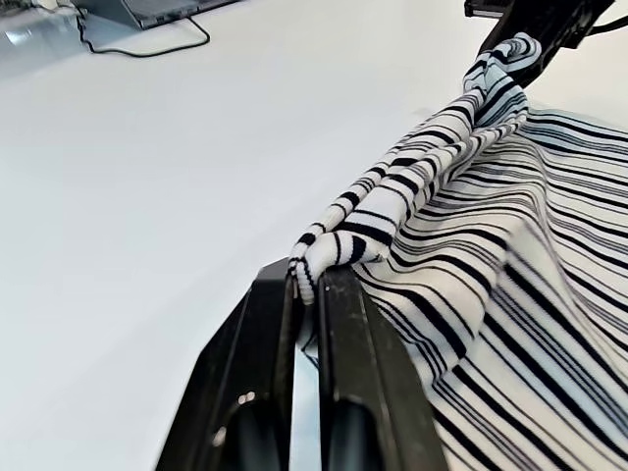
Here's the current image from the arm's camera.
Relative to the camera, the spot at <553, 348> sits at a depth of 4.8 inches.
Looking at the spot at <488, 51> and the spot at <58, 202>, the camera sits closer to the spot at <488, 51>.
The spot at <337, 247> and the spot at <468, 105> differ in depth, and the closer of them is the spot at <337, 247>.
